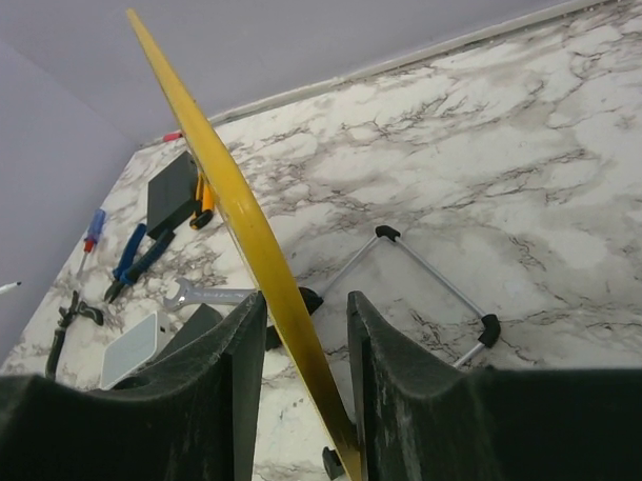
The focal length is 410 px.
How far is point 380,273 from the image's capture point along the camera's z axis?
1.305ft

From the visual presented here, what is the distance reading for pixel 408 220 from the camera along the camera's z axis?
1.352 feet

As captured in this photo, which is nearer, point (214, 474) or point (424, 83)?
point (214, 474)

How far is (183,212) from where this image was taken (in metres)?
0.660

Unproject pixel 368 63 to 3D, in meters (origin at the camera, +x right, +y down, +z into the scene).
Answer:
(0.072, -0.266, 0.623)

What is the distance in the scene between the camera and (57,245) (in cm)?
89.8

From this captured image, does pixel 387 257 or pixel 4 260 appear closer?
pixel 387 257

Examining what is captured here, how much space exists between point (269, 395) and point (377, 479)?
348 mm

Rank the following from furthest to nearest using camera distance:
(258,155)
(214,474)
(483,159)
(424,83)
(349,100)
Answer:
(258,155), (349,100), (424,83), (483,159), (214,474)

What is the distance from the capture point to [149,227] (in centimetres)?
67.3

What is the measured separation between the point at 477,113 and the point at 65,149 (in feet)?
2.889

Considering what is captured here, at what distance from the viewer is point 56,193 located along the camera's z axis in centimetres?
90.0

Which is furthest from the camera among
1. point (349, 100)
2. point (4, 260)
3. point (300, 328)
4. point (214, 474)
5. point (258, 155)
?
point (4, 260)

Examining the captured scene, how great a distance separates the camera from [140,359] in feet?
1.653

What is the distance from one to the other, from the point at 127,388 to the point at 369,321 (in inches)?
2.45

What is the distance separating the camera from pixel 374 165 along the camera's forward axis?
486mm

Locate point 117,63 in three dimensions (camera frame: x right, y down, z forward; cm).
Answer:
(-39.4, -34.2, 79.8)

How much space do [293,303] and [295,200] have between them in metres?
0.428

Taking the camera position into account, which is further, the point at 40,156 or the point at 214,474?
the point at 40,156

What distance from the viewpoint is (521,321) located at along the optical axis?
0.990 feet

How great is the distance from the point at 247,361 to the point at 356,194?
1.273 ft

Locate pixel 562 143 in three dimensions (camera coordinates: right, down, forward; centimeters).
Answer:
(21.4, -8.6, 36.1)

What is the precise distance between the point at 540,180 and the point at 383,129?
0.211m
